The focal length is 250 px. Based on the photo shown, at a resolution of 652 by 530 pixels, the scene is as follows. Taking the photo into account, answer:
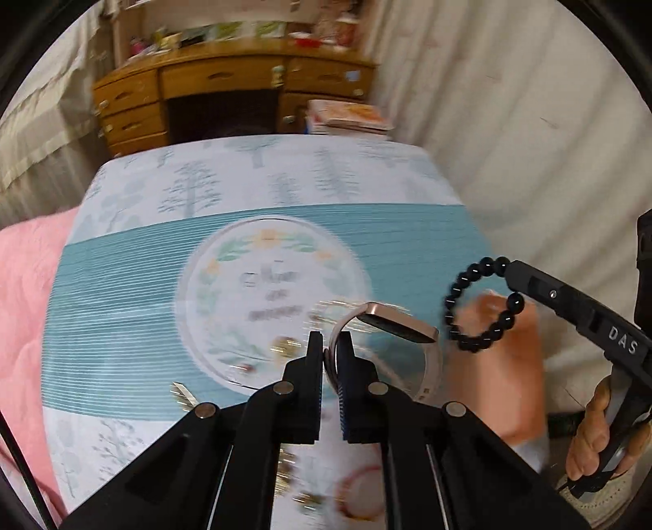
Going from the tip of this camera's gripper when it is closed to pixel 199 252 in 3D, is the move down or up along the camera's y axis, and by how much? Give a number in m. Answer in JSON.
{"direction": "up", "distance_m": 0.061}

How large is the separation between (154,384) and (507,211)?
606mm

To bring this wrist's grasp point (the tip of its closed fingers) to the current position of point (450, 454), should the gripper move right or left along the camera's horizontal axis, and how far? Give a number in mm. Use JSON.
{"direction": "right", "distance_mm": 37}

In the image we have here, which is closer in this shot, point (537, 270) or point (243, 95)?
point (537, 270)

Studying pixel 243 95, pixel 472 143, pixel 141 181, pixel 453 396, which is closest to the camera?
pixel 453 396

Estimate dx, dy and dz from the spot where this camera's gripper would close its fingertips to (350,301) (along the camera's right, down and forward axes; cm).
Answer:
(2.7, -0.9, 12.9)

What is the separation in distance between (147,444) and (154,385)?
0.062m

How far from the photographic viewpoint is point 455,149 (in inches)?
20.33

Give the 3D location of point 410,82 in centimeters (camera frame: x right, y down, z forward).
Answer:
(29.0, -65.7, 62.0)

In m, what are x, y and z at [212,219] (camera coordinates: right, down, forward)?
(-0.137, -0.070, 0.278)

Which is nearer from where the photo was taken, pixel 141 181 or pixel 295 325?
pixel 295 325

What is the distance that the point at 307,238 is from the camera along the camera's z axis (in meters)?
0.289

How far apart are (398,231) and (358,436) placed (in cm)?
29.3

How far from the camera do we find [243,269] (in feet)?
0.835

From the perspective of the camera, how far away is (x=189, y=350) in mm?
204

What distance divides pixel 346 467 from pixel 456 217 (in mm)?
385

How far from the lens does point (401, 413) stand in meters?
0.066

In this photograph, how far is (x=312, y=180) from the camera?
0.341m

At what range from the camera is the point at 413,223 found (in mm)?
337

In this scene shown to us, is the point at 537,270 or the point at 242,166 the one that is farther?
the point at 242,166

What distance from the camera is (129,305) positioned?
8.20 inches

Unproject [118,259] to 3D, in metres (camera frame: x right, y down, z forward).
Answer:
(-0.251, -0.022, 0.228)

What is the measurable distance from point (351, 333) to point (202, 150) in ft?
1.193

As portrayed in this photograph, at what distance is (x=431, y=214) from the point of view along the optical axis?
0.356 metres

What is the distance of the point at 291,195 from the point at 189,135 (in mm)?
889

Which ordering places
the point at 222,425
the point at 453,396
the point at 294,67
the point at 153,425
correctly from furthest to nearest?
the point at 294,67 → the point at 453,396 → the point at 153,425 → the point at 222,425

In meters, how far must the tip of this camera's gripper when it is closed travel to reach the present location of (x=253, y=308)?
0.127
